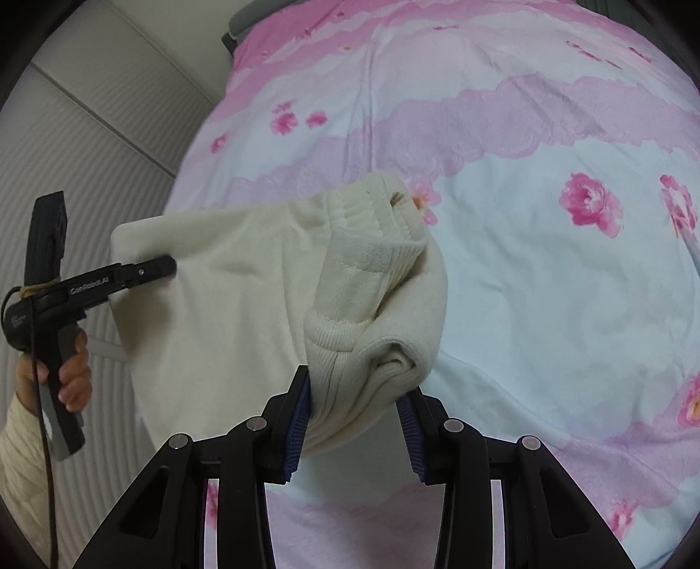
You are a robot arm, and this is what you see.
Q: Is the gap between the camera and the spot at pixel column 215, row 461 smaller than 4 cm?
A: no
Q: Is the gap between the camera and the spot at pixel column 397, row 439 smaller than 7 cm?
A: no
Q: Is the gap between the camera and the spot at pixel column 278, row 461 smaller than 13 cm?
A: yes
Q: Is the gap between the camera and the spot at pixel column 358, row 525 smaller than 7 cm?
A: no
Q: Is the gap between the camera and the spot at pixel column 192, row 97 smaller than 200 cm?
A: yes
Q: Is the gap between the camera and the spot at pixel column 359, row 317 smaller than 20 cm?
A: yes
